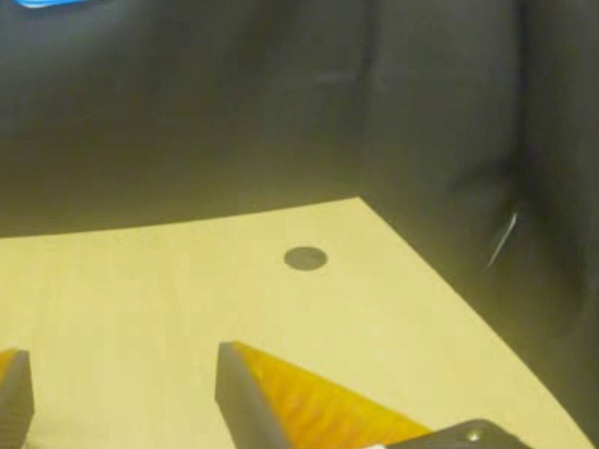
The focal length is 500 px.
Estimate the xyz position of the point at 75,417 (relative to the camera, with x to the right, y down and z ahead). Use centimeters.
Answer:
(-16.7, 19.1, 35.1)

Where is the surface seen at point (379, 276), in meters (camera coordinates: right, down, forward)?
(0.097, 0.070, 0.572)

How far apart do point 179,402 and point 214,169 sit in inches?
15.14

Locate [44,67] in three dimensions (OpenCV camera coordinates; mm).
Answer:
(-325, -231, 542)

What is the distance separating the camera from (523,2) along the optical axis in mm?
584

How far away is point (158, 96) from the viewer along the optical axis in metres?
0.596

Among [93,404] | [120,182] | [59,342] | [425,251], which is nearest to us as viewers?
[93,404]

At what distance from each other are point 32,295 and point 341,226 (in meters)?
0.414

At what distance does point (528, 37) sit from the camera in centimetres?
59.7

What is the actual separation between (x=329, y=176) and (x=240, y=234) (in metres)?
0.162

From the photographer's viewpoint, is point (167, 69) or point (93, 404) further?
point (167, 69)

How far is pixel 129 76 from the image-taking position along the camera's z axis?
1.882 feet

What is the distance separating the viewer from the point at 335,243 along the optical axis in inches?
25.28

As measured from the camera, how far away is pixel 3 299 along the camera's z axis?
19.38 inches

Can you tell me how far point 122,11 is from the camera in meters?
0.526

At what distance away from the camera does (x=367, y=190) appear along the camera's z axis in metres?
0.730

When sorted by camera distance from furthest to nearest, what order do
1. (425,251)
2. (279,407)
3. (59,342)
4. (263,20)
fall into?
(425,251) > (263,20) > (59,342) > (279,407)

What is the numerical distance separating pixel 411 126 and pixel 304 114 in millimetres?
154

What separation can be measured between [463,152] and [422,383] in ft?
1.302

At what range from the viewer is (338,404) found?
12.2 cm

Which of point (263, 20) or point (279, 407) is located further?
point (263, 20)

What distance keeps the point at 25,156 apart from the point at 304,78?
0.410 m

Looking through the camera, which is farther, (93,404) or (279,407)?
(93,404)
